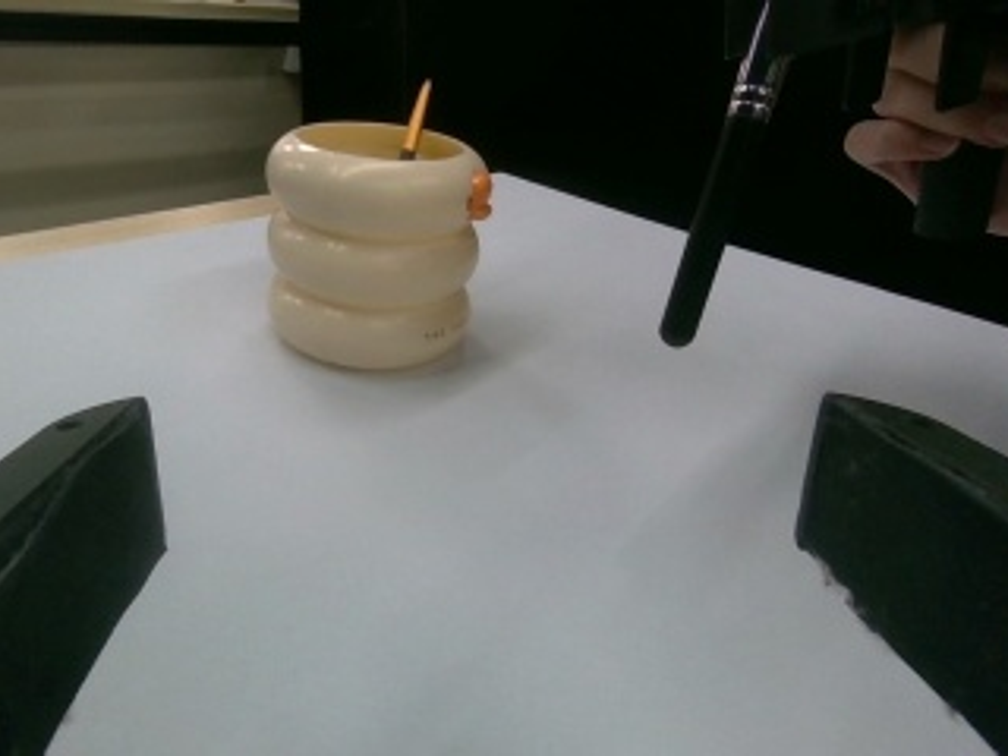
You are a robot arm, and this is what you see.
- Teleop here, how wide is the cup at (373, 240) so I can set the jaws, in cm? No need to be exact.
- ~10 centimeters
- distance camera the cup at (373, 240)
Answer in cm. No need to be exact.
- ~29 centimeters
